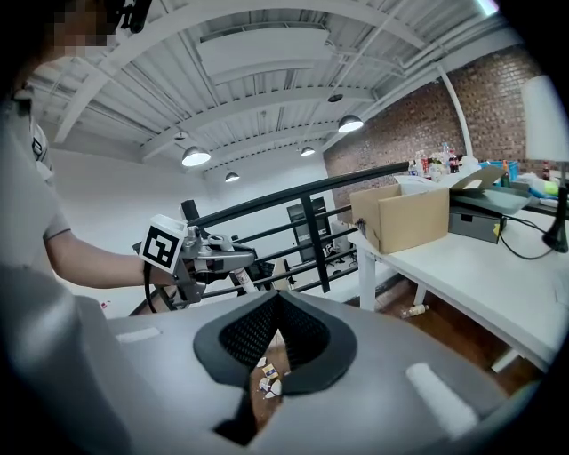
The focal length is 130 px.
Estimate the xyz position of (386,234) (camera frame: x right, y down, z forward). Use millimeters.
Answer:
(244, 20, 267)

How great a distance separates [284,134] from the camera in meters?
3.78

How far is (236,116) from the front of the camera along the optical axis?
2046mm

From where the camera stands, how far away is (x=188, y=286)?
19.3cm

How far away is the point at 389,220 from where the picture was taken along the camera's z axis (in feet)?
0.84

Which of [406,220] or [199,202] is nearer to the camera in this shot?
[406,220]

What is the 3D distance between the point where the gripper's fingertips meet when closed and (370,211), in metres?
0.32

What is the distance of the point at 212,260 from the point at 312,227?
2.487 feet

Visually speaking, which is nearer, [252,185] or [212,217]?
[212,217]

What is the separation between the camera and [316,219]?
890 mm

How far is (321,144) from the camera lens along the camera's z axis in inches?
217.78

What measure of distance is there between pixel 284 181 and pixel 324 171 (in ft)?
6.51

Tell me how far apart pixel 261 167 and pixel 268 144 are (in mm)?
1047

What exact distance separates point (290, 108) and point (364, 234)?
3684 mm

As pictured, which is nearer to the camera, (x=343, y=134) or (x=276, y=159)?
(x=343, y=134)

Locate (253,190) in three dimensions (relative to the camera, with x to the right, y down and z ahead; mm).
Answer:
(-1201, -1505, 5606)

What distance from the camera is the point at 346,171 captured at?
4.62 metres

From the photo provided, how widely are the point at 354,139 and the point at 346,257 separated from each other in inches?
190.95

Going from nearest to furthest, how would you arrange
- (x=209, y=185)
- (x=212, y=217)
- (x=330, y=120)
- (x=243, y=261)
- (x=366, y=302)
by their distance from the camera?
(x=243, y=261), (x=366, y=302), (x=212, y=217), (x=330, y=120), (x=209, y=185)

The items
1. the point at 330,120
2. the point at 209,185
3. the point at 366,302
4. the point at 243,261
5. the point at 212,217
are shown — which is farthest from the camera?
the point at 209,185

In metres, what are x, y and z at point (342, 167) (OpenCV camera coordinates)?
(2.389, -2.274, 4.747)

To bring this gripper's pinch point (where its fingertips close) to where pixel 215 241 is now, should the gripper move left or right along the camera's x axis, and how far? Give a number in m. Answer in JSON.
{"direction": "left", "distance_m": 0.120}

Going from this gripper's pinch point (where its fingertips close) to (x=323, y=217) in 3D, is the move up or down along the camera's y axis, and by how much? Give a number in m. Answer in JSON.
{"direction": "up", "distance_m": 0.110}

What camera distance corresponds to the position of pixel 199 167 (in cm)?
432.2

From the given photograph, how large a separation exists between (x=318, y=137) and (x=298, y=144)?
3.188ft

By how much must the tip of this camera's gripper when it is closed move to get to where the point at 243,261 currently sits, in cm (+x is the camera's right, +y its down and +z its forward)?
(-6.3, 1.3, 12.7)

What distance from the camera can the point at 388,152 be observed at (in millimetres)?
2593
